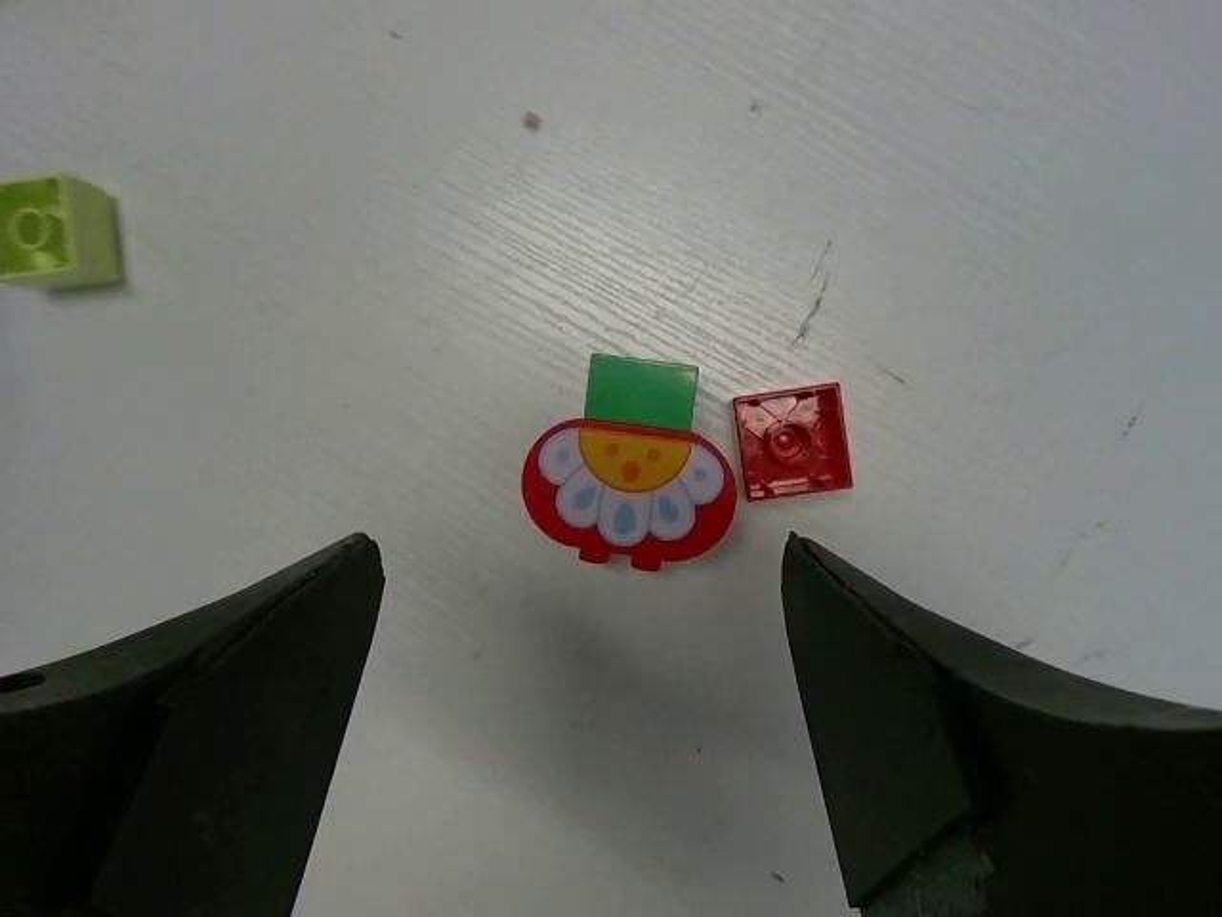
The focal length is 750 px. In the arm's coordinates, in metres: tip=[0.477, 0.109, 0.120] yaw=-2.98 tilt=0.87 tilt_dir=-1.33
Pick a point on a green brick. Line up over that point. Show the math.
Green brick: pixel (652, 392)
Spot straight below the gripper: (611, 522)
Error right in the image ≈ 0.011 m
Error up in the image ≈ 0.039 m
Image right, in the arm's axes = (cos(yaw), sin(yaw)) = (cos(-2.98), sin(-2.98)) = (-0.987, -0.161)
Image up, in the arm's axes = (-sin(yaw), cos(yaw)) = (0.161, -0.987)
Move = error right * image right + error up * image up = 0.011 * (-0.987, -0.161) + 0.039 * (0.161, -0.987) = (-0.005, -0.040) m
Target = tip + move = (0.477, 0.109) + (-0.005, -0.040) = (0.472, 0.069) m
Distance to move = sqrt((-0.005)^2 + (-0.040)^2) = 0.040 m
Lined up to begin with (within 0.02 m)? 0.040 >= 0.02, so no
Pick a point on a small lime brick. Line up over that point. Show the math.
Small lime brick: pixel (58, 218)
Spot straight below the gripper: (611, 522)
Error right in the image ≈ -0.186 m
Error up in the image ≈ 0.097 m
Image right, in the arm's axes = (cos(yaw), sin(yaw)) = (cos(-2.98), sin(-2.98)) = (-0.987, -0.161)
Image up, in the arm's axes = (-sin(yaw), cos(yaw)) = (0.161, -0.987)
Move = error right * image right + error up * image up = -0.186 * (-0.987, -0.161) + 0.097 * (0.161, -0.987) = (0.199, -0.066) m
Target = tip + move = (0.477, 0.109) + (0.199, -0.066) = (0.676, 0.043) m
Distance to move = sqrt(0.199^2 + (-0.066)^2) = 0.210 m
Lined up to begin with (within 0.02 m)? 0.210 >= 0.02, so no
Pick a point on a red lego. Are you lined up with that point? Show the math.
Red lego: pixel (791, 430)
Spot straight below the gripper: (611, 522)
Error right in the image ≈ 0.053 m
Error up in the image ≈ 0.028 m
Image right, in the arm's axes = (cos(yaw), sin(yaw)) = (cos(-2.98), sin(-2.98)) = (-0.987, -0.161)
Image up, in the arm's axes = (-sin(yaw), cos(yaw)) = (0.161, -0.987)
Move = error right * image right + error up * image up = 0.053 * (-0.987, -0.161) + 0.028 * (0.161, -0.987) = (-0.048, -0.036) m
Target = tip + move = (0.477, 0.109) + (-0.048, -0.036) = (0.429, 0.073) m
Distance to move = sqrt((-0.048)^2 + (-0.036)^2) = 0.060 m
Lined up (within 0.02 m)? 0.060 >= 0.02, so no
